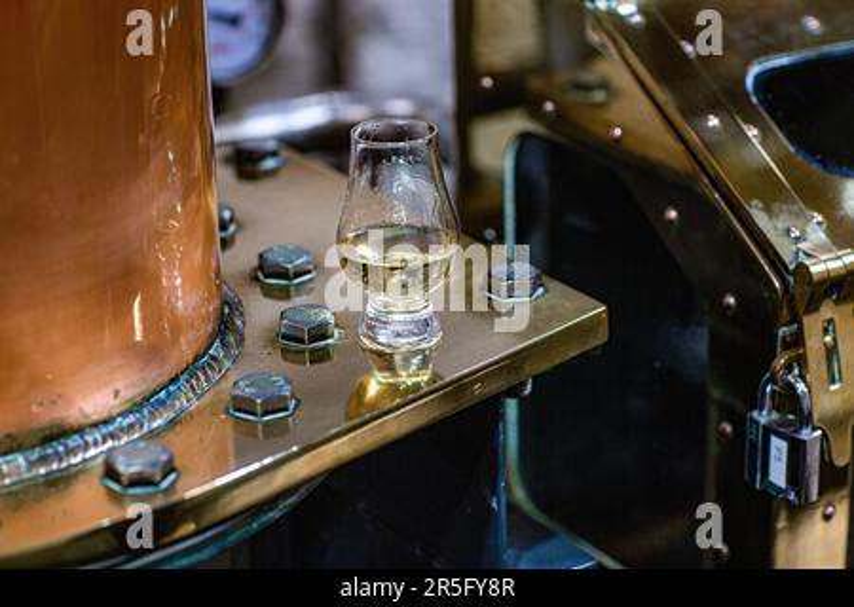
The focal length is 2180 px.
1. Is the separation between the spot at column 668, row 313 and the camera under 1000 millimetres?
No.
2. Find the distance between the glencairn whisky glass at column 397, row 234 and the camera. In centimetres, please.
113.0 centimetres.
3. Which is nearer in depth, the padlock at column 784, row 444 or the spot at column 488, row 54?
The padlock at column 784, row 444.
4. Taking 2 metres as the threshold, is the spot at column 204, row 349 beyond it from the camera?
No.
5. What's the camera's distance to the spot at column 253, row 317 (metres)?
1.124 metres.
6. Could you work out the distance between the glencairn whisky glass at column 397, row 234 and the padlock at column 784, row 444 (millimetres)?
239 millimetres.
